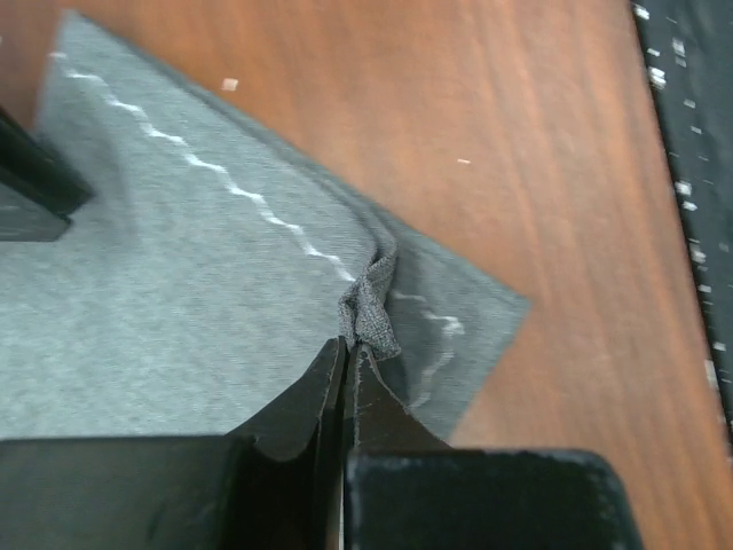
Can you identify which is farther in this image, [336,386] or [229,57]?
[229,57]

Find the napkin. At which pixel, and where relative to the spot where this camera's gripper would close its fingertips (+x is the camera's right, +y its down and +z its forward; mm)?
(172, 287), offset (-90, -20, 68)

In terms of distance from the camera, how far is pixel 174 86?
0.200m

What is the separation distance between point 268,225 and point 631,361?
0.528ft

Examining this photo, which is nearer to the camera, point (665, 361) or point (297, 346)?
point (665, 361)

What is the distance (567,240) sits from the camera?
0.576ft

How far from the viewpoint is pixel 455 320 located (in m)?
0.188

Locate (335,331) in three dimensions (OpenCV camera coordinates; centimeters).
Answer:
(-1.7, 2.4, 20.0)

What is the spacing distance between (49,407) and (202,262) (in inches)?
5.13

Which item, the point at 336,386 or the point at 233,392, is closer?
the point at 336,386

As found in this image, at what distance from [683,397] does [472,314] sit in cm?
8.6

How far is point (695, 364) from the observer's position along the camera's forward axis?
0.556ft

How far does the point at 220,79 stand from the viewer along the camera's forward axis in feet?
0.665

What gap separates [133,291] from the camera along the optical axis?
8.73 inches

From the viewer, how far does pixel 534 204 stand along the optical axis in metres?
0.177

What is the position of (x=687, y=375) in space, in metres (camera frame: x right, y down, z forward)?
(0.121, 0.037, 0.170)

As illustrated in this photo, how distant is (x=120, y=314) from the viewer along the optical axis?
22.6 cm
